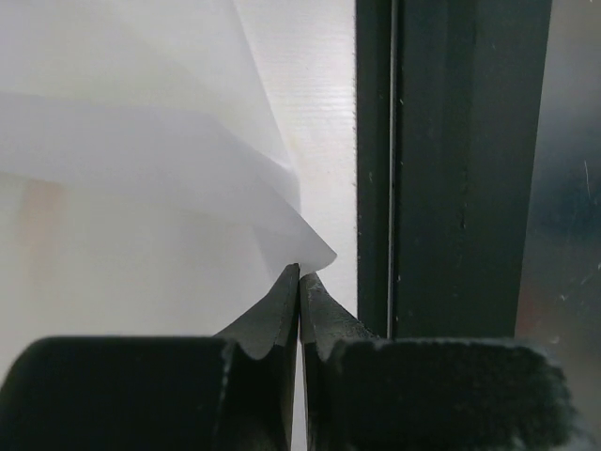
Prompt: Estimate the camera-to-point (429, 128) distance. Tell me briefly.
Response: It's roughly 12.0 in from the lens.

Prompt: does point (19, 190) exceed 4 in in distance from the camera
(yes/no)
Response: Yes

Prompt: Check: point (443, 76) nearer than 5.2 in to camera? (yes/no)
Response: No

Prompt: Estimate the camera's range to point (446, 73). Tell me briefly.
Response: Looks like 11.7 in.

